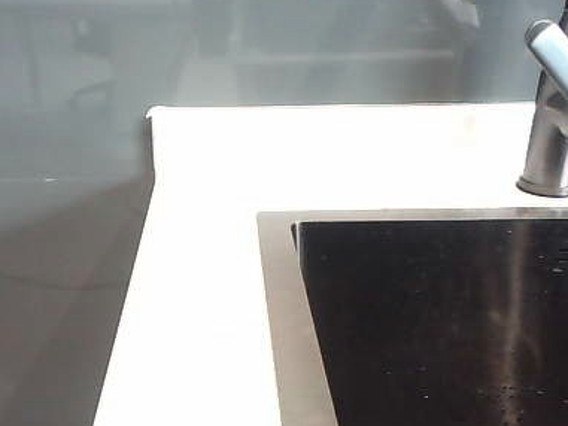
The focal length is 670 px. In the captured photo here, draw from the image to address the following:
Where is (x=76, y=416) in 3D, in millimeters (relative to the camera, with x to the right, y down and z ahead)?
(-230, 226, 727)

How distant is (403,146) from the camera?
2.065ft

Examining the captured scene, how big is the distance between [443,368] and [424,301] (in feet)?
0.220

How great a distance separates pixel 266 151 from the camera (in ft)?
2.036

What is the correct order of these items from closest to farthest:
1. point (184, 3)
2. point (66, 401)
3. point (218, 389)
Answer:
point (218, 389), point (184, 3), point (66, 401)

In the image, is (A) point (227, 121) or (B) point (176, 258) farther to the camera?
(A) point (227, 121)

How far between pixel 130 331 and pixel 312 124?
1.031 feet

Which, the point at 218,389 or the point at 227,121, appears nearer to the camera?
the point at 218,389

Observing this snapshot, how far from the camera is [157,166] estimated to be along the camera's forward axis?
61.4cm

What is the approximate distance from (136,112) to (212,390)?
362 millimetres

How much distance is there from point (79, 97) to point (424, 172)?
0.320 metres

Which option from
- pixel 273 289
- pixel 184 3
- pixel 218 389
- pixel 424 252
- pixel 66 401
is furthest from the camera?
pixel 66 401

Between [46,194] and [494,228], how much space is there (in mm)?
398

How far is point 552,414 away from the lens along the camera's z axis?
0.584m

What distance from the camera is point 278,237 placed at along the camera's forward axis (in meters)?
0.478

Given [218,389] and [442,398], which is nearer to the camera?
[218,389]

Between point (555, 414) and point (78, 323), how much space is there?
45.5cm

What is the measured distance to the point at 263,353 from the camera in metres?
0.344

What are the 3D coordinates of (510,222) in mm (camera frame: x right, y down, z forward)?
(165, 8, 514)

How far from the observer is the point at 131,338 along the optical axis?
0.351 metres

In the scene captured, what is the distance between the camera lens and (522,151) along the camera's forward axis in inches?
25.00

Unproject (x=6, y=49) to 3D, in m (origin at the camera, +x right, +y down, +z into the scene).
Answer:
(-0.241, -0.142, 0.580)

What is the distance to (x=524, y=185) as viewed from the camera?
0.590 m
